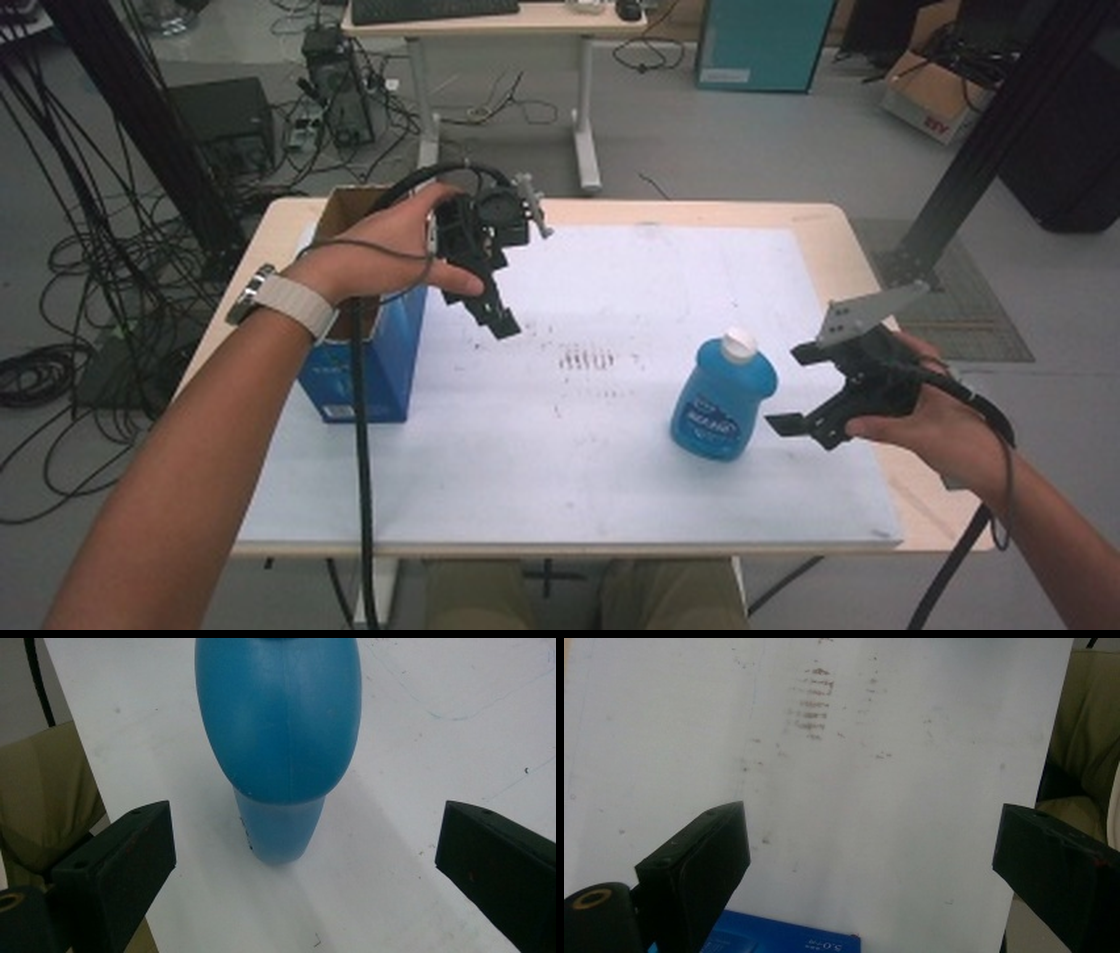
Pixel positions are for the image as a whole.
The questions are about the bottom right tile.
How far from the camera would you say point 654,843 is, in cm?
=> 30.1 centimeters
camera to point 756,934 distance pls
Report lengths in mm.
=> 274 millimeters
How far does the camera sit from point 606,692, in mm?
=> 299 millimeters
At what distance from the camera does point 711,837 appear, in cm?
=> 7.1 centimeters
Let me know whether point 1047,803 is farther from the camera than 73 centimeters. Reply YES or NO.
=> NO
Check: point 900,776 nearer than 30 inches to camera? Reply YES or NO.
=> YES
